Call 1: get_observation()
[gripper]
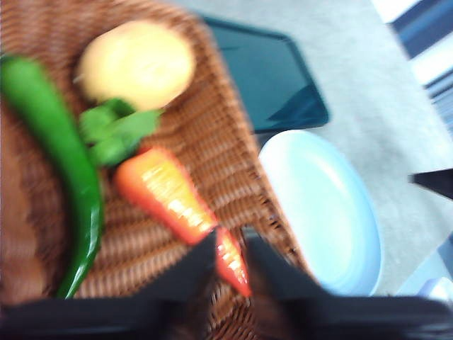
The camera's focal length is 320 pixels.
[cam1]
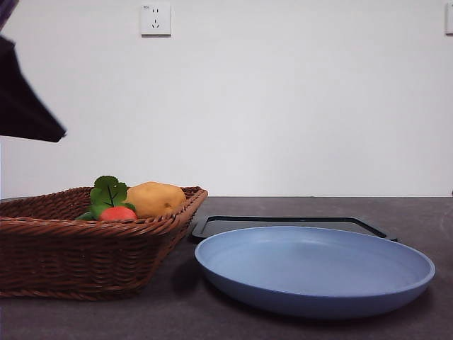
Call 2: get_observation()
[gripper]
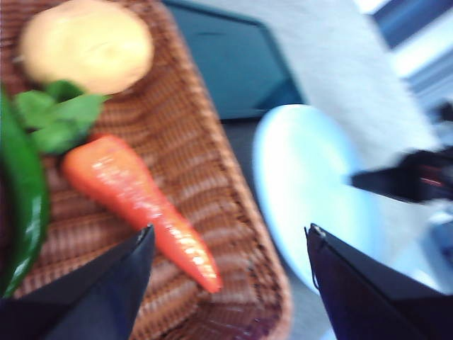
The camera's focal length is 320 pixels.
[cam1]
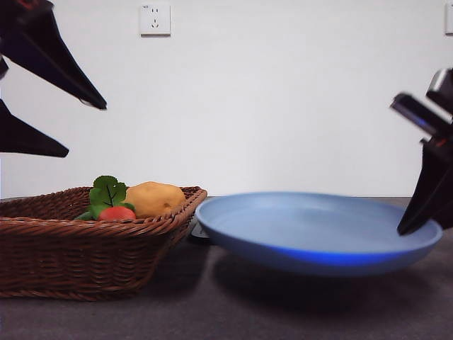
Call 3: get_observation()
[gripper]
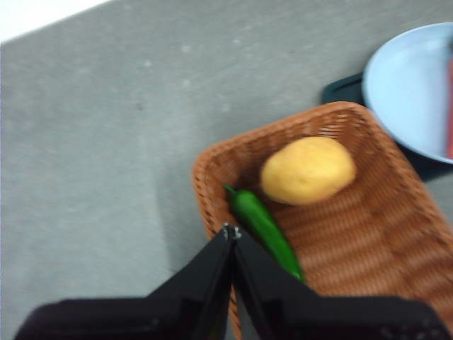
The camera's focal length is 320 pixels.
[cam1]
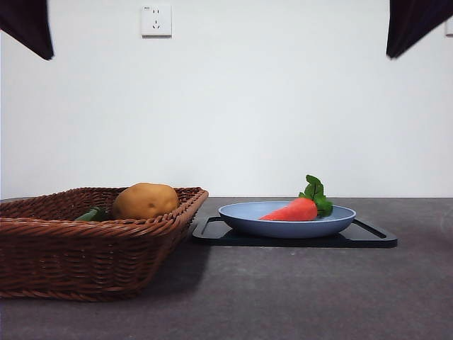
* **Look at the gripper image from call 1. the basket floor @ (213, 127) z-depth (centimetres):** 28.6
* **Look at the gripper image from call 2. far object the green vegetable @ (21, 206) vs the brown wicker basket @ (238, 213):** brown wicker basket
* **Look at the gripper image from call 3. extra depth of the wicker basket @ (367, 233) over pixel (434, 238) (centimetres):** 5.5
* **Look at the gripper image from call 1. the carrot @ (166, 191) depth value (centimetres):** 22.8
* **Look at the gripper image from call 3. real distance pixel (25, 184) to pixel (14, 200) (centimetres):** 2.5
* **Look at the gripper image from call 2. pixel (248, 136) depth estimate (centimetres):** 38.1
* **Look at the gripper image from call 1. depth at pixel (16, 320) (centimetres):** 5.2
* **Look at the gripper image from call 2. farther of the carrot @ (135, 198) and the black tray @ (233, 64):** black tray
